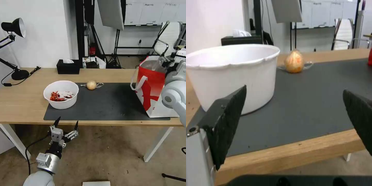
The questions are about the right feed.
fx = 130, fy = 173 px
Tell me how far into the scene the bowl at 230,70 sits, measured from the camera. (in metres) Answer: Roughly 0.227 metres from the viewpoint.
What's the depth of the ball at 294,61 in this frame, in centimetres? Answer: About 47.6 centimetres.
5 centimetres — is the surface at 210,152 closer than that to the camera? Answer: no
